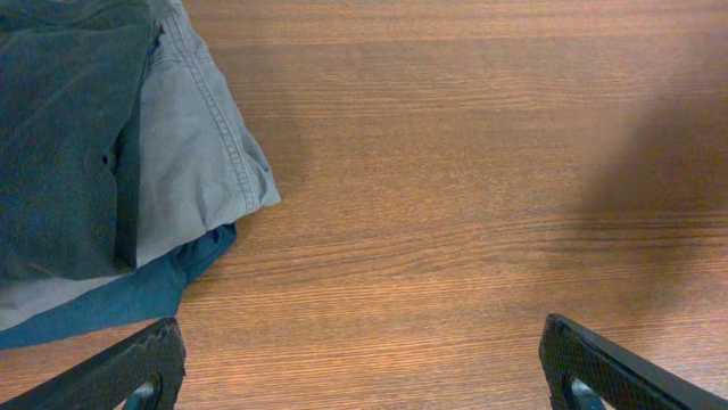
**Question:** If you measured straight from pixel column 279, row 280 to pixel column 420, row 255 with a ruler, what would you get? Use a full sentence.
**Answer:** Pixel column 279, row 280 and pixel column 420, row 255 sit about 125 mm from each other.

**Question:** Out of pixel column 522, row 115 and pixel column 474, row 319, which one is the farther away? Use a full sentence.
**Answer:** Of pixel column 522, row 115 and pixel column 474, row 319, the more remote from the camera is pixel column 522, row 115.

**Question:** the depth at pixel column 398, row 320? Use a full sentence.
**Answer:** The z-distance from the camera to pixel column 398, row 320 is 309 mm.

